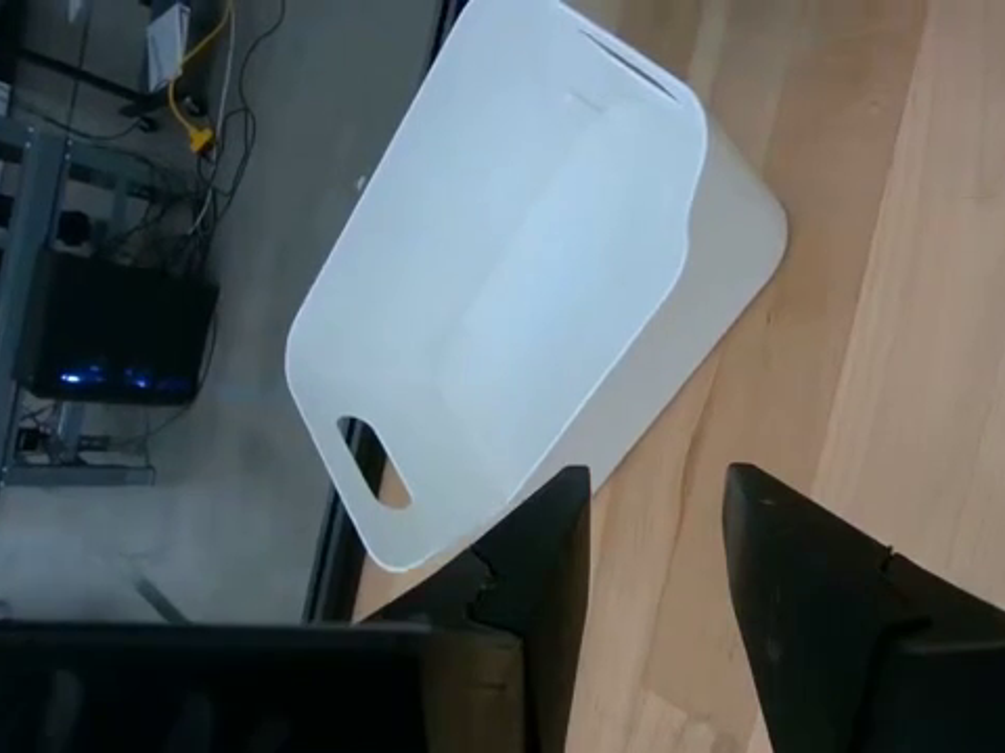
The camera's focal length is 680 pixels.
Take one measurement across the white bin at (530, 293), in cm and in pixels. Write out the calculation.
True size ≈ 15.5 cm
Edge pixels: (353, 214), (636, 443)
Size in pixels = √((636 − 353)² + (443 − 214)²) = 364 px
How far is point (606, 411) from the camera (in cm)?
24.5
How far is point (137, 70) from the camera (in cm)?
316.9
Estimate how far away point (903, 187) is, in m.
0.230
